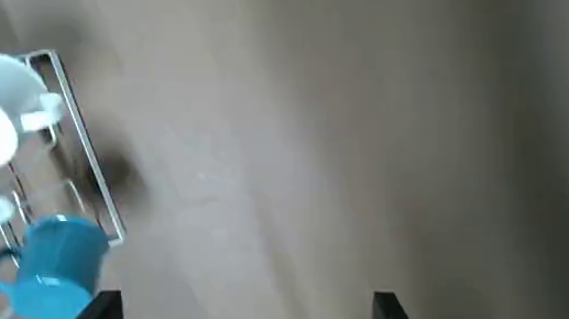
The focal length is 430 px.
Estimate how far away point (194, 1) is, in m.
0.441
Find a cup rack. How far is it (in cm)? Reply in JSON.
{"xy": [44, 61], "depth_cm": 45.3}
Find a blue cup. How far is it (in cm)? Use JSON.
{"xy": [58, 259], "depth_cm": 35.8}
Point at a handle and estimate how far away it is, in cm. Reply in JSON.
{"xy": [48, 113], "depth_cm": 33.7}
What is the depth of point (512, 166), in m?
0.501
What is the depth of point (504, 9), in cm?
45.1
